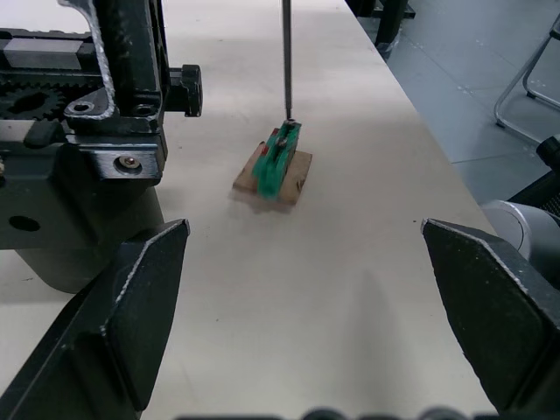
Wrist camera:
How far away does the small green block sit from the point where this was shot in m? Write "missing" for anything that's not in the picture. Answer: I'd say 0.144 metres.
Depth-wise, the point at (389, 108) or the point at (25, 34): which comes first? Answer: Looks like the point at (25, 34).
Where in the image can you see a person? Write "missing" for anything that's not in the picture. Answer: missing
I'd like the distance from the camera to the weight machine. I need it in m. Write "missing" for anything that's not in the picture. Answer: missing
